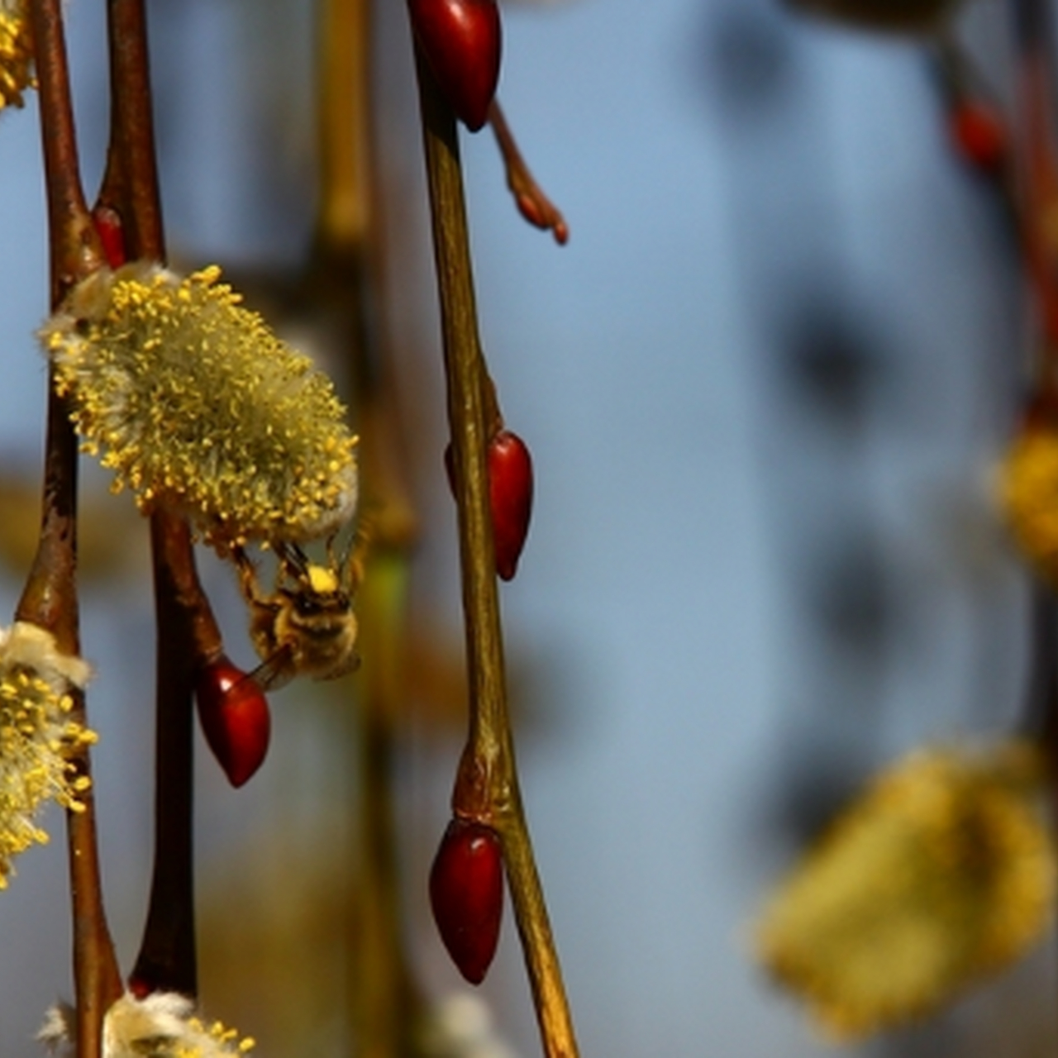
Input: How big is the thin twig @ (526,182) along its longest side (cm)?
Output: 1.0
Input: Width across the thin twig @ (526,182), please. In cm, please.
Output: 0.2
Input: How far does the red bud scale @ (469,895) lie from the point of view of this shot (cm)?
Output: 19.3
